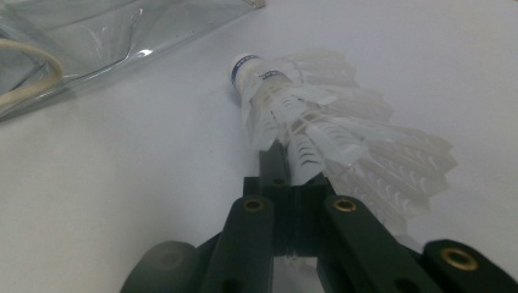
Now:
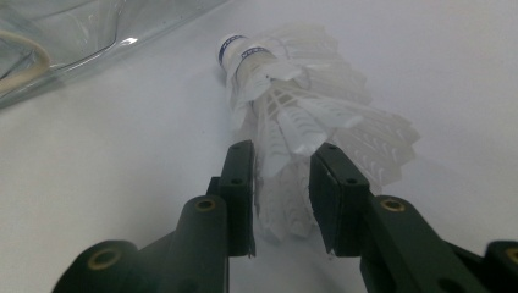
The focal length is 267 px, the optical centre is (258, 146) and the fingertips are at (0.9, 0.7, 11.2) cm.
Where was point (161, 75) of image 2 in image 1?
[172, 89]
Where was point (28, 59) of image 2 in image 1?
[42, 69]
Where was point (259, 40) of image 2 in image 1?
[275, 62]
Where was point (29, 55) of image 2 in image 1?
[43, 65]
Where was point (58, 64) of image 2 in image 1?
[70, 74]
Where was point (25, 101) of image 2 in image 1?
[37, 111]
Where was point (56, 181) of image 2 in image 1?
[63, 195]
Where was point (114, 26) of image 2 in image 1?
[128, 38]
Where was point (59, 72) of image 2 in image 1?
[72, 83]
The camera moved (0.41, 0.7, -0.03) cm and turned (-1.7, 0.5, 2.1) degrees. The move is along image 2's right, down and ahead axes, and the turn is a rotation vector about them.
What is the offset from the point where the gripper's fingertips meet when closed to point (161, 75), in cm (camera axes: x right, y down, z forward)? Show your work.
In image 1: (172, 89)
Lens distortion: small
With the camera's turn undone = (172, 89) rotated by (1.7, -0.5, -2.1) degrees = (167, 84)
Shift in y = 84 - 75 = 9 px, too small to triangulate
Depth ≈ 19.0 cm
Right of the camera = (x - centre x) · depth / focal length = (161 - 258) · 19.0 / 267 = -6.9 cm
Down from the camera = (y - centre y) · depth / focal length = (75 - 146) · 19.0 / 267 = -5.1 cm
Offset = (right, down, depth) - fingertips = (-6.9, -5.1, 19.0) - (0.9, 0.7, 11.2) = (-7.8, -5.8, 7.8) cm
If I closed now, would that point be between the fingertips? no
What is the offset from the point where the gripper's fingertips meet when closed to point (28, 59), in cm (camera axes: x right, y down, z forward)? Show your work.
In image 1: (42, 69)
Lens distortion: small
With the camera's turn undone = (42, 69) rotated by (1.7, -0.5, -2.1) degrees = (33, 68)
Shift in y = 68 - 59 = 9 px, too small to triangulate
Depth ≈ 19.8 cm
Right of the camera ≈ -17.3 cm
Down from the camera ≈ -6.5 cm
Offset = (right, down, depth) - fingertips = (-17.3, -6.5, 19.8) - (0.9, 0.7, 11.2) = (-18.2, -7.2, 8.6) cm
If I closed now, would that point be between the fingertips? no
